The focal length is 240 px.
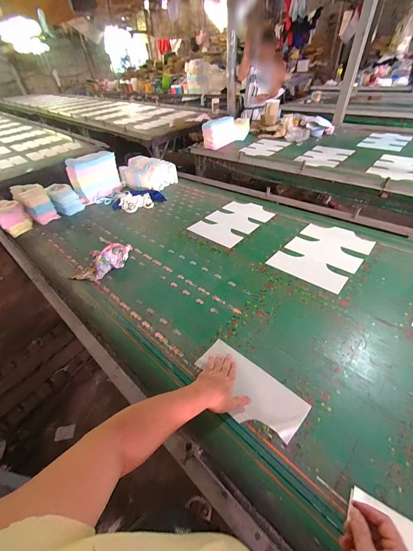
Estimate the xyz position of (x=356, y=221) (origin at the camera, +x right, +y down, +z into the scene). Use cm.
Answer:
(74.0, -26.5, 118.9)

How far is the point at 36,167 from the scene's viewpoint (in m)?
2.059

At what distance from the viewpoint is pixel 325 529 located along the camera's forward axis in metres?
0.446

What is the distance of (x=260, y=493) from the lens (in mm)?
510

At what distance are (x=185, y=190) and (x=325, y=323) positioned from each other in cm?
126.5

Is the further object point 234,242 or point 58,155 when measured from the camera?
point 58,155

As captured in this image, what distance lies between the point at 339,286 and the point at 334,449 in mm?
549

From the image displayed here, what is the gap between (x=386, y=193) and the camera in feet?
4.691

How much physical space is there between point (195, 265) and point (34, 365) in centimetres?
143.9

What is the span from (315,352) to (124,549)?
0.627 metres

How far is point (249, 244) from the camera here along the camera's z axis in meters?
1.156

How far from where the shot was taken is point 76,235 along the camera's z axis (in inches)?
51.84

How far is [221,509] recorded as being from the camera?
0.499 metres

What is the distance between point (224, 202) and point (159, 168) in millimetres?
547

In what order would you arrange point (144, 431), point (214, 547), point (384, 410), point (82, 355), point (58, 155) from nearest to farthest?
point (214, 547)
point (144, 431)
point (384, 410)
point (82, 355)
point (58, 155)

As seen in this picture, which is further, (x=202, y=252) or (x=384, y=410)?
(x=202, y=252)

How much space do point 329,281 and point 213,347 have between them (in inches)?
20.63

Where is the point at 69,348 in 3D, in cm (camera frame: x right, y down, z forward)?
(-98.8, 52.6, 172.6)

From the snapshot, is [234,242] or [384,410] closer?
[384,410]

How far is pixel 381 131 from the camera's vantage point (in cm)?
208.1

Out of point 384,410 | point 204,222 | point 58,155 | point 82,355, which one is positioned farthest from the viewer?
point 58,155

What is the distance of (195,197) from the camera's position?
1575mm

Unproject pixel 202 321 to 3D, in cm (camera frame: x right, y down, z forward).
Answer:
(-1.5, 16.0, 84.4)
